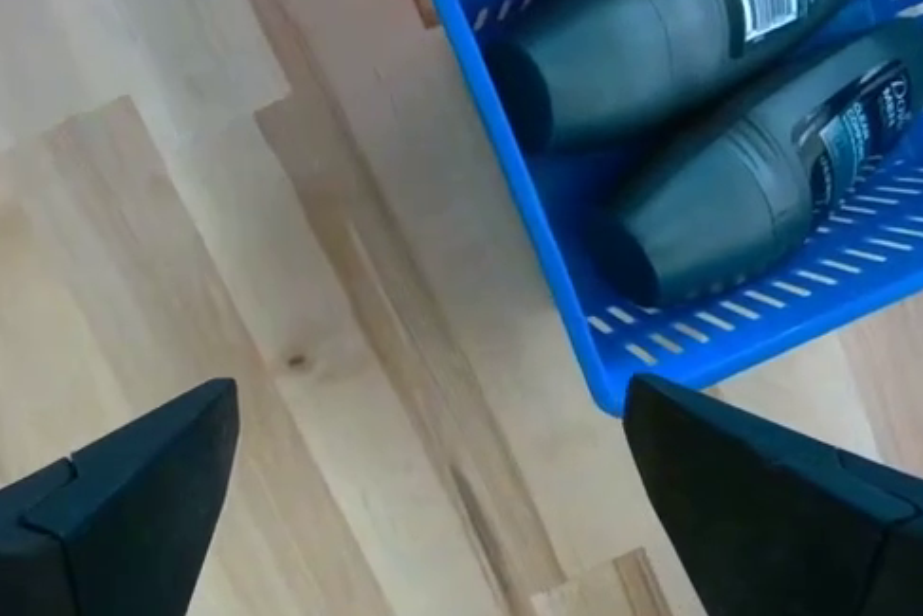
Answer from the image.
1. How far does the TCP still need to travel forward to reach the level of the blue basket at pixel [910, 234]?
about 6 cm
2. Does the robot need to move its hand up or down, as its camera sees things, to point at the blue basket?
up
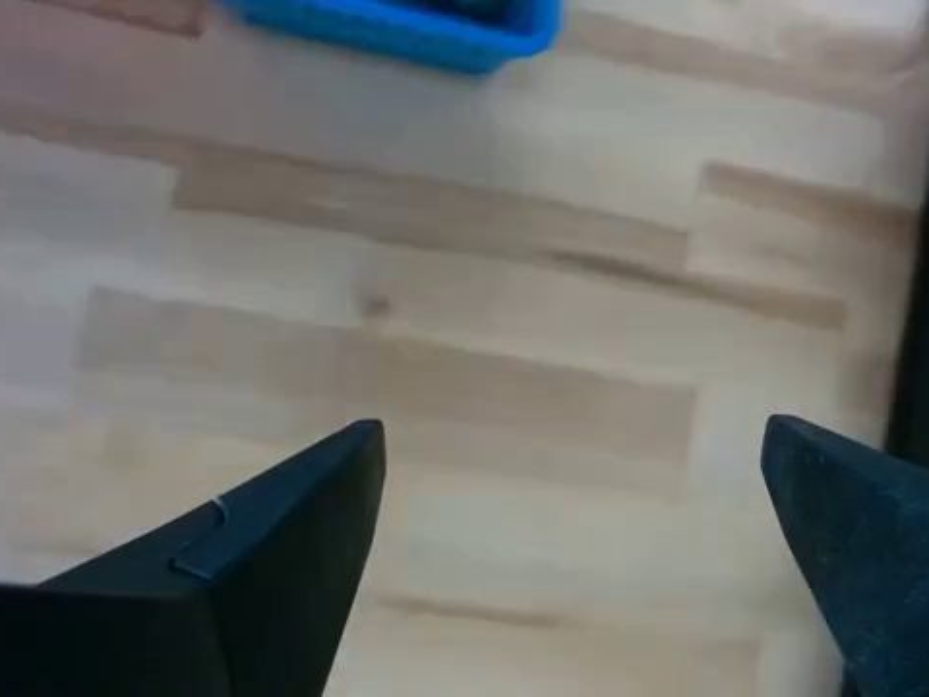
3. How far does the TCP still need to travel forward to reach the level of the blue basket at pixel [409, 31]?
about 10 cm
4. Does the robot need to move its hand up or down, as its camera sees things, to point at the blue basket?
up
